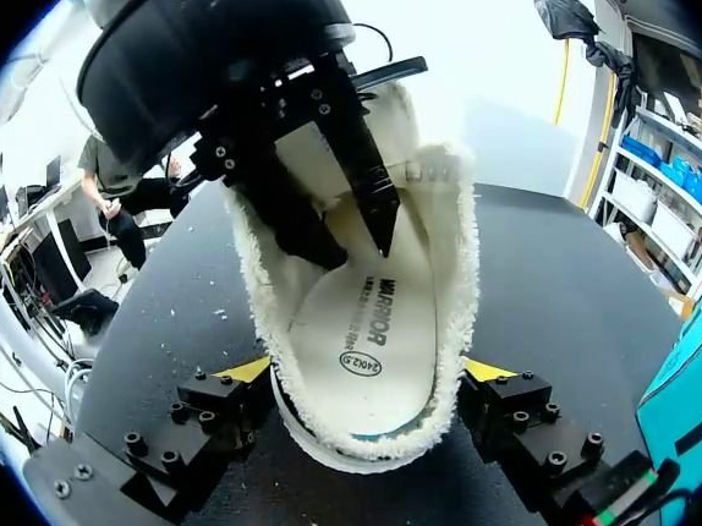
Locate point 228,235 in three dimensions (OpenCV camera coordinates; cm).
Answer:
(-11.6, -2.6, 22.3)

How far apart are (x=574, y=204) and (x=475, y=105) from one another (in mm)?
312

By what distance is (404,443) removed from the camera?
0.217ft

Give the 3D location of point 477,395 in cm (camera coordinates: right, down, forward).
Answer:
(4.3, 4.5, 7.2)

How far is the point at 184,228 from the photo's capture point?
0.236m

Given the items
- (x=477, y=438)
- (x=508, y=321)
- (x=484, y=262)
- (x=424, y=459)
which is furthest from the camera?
(x=484, y=262)

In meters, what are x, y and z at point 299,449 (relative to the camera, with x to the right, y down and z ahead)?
(-0.024, 0.081, 0.090)

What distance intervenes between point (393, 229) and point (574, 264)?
23.2 cm

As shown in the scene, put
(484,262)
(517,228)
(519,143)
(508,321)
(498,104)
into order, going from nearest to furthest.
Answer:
(508,321) < (484,262) < (517,228) < (498,104) < (519,143)

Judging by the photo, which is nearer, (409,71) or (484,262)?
(409,71)

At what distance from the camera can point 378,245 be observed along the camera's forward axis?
0.477 ft

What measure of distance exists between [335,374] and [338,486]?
0.052 metres

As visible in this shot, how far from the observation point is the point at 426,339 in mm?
106

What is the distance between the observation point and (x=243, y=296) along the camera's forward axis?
162mm

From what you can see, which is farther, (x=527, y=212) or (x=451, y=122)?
(x=451, y=122)

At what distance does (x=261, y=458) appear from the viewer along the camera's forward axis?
0.277ft

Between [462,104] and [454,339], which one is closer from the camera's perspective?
[454,339]

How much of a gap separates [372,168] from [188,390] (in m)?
0.118

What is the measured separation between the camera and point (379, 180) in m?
0.120

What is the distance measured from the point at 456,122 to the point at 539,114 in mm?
1699

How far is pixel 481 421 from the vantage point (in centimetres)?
6.5

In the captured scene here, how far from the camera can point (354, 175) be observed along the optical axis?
116 millimetres

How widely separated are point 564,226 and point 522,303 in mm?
233
